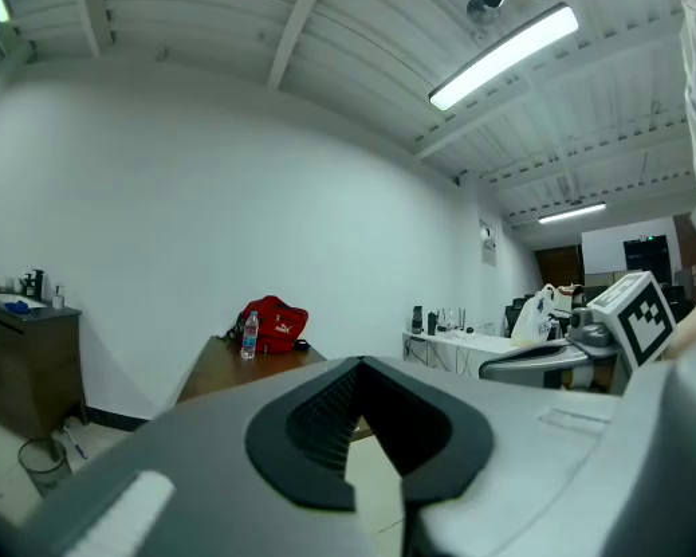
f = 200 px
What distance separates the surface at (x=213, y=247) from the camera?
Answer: 111.0 cm.
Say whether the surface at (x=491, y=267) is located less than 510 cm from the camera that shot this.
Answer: Yes
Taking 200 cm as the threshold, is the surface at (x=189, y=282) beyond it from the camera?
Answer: No
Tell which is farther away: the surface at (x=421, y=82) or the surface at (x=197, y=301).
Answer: The farther one is the surface at (x=421, y=82).
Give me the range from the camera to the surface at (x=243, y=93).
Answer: The depth is 116.3 cm.
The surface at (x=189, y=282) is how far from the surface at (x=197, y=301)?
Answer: It comes to 12.2 cm.
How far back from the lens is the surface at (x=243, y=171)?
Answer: About 119.5 cm.
